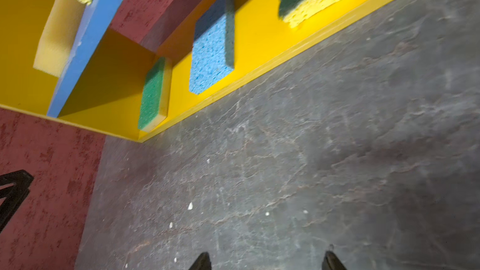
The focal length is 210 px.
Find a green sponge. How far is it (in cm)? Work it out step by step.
Location: (158, 82)
Endpoints: (151, 130), (161, 57)
Apparent size = sqrt((161 - 151)^2 + (130 - 57)^2) = 74 px
True size: about 12.3 cm
Distance from the camera = focal length * true size / apparent size = 210 * 12.3 / 74 = 34.9 cm
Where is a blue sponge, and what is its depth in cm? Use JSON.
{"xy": [214, 31], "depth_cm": 27.9}
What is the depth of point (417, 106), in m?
0.133
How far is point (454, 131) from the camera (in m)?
0.119
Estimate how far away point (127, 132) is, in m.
0.406
